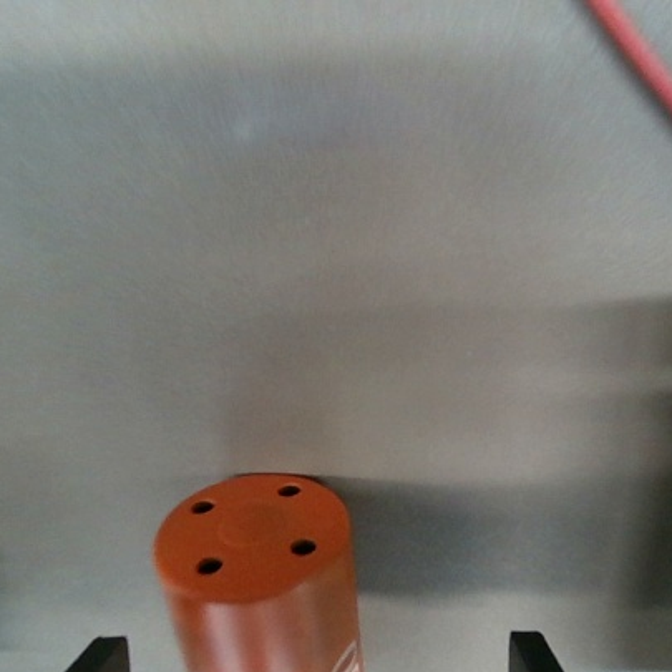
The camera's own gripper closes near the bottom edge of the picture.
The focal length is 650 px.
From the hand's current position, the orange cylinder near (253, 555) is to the left.
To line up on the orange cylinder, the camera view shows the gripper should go up.
